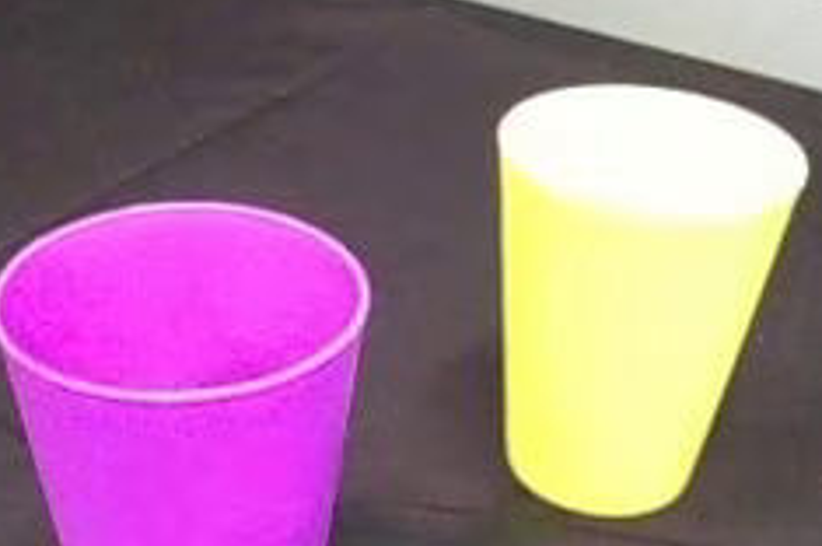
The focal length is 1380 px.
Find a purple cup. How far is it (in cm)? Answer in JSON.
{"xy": [176, 337], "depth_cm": 27.1}
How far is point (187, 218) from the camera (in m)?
0.259
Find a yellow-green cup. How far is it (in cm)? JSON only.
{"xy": [673, 243], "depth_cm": 26.2}
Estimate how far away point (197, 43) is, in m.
0.548
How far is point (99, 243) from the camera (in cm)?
25.5
